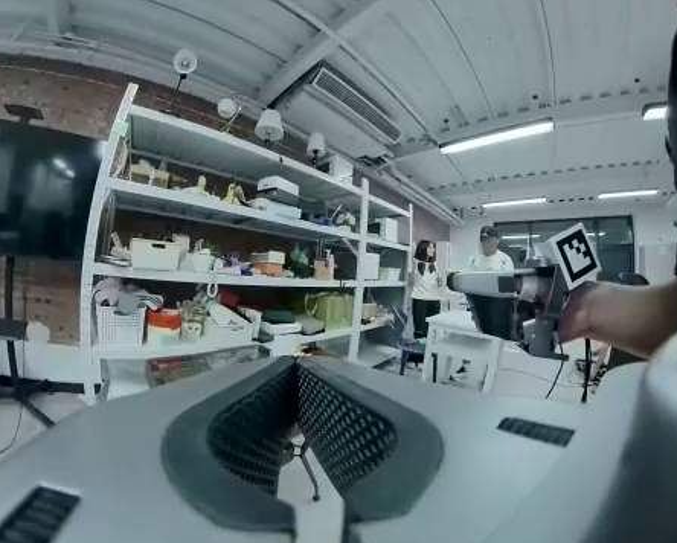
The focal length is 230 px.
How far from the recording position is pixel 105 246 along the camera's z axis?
1.022 metres

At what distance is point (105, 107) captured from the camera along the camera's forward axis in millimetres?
857

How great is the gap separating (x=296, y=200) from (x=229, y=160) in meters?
0.556

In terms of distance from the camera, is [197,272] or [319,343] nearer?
[197,272]

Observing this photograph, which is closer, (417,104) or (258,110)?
(258,110)

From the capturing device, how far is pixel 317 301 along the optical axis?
183.2 centimetres

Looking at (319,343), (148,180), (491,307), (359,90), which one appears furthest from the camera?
(319,343)

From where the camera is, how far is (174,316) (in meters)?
0.987

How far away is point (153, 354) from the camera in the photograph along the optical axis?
0.891 meters

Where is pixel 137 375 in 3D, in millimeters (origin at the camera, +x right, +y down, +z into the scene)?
(-1181, 692, 1044)

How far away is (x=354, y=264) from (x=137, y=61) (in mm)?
2528

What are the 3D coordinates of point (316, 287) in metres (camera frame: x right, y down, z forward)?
(-0.190, 0.142, 2.010)

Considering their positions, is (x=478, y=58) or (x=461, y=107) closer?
(x=478, y=58)

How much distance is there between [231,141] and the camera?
109.1 centimetres

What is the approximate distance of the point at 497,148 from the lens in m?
2.603

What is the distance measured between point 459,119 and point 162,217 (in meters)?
3.045

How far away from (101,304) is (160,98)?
1591mm

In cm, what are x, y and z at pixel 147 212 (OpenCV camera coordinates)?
(-130.9, -38.1, 121.8)

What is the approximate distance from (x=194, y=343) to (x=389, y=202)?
10.663 ft

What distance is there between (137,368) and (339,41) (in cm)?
252.8

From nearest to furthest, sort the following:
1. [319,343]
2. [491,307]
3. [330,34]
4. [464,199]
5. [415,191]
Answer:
[491,307] → [330,34] → [319,343] → [415,191] → [464,199]

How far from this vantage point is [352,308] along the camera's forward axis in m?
2.023

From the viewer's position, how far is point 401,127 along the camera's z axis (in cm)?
240.6
